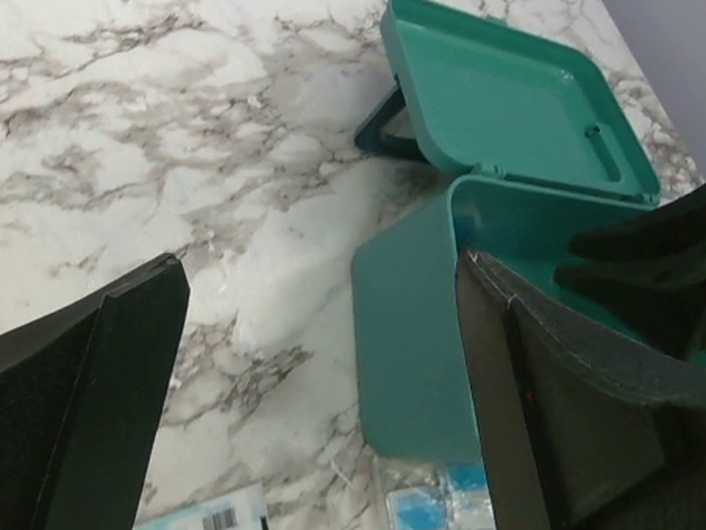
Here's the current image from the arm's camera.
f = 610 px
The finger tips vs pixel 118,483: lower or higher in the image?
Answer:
higher
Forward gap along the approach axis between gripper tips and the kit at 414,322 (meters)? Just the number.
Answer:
0.087
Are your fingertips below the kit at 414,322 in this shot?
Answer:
no
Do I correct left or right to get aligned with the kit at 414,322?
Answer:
right
